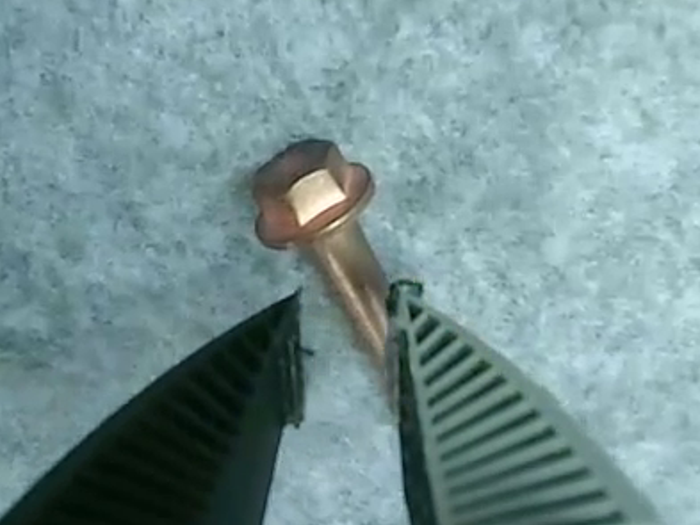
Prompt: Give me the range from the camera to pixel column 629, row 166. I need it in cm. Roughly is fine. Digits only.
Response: 13

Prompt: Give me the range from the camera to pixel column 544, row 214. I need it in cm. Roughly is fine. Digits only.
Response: 13

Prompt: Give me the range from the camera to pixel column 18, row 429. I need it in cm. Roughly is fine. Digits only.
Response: 17

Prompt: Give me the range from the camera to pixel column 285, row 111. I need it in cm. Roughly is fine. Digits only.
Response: 13

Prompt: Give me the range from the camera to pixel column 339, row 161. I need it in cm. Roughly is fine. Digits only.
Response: 13

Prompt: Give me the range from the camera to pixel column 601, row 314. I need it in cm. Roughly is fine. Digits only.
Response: 14

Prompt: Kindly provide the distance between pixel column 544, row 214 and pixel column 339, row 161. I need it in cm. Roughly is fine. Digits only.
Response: 4

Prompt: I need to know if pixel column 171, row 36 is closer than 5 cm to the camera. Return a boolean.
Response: false

